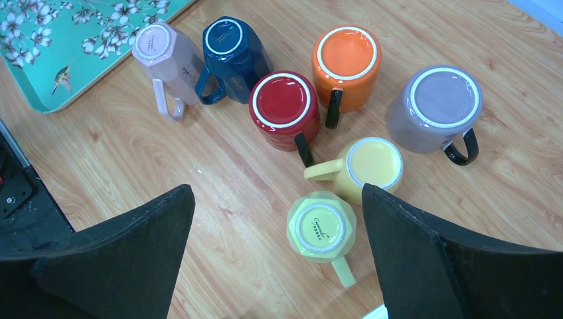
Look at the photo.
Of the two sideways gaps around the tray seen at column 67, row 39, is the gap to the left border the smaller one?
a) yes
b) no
a) yes
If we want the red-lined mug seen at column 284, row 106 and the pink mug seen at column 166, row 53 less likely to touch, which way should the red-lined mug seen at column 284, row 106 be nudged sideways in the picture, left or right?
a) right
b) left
a) right
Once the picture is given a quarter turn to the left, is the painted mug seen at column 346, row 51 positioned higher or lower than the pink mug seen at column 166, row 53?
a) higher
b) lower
a) higher
